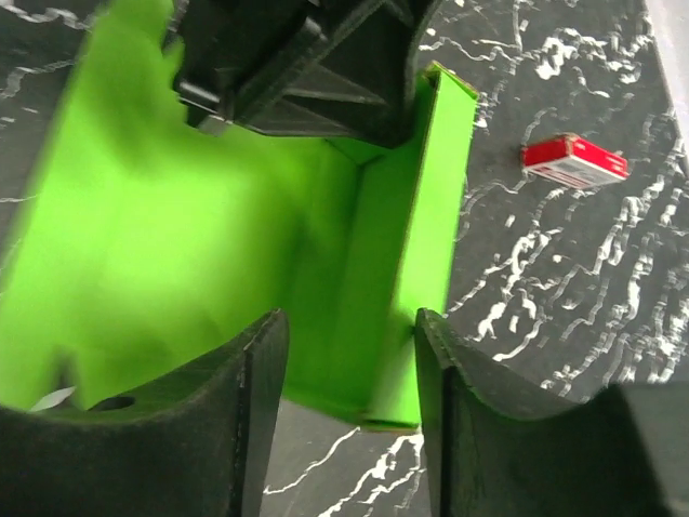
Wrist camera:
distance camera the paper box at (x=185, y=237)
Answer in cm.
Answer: 19.5 centimeters
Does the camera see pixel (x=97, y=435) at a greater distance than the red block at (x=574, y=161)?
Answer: no
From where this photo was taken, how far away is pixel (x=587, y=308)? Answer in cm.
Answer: 35.8 centimeters
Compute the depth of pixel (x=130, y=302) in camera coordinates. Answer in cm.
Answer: 18.4 centimeters
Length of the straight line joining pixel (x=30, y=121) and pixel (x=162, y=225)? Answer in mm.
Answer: 55 millimeters
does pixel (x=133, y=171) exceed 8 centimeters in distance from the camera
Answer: yes
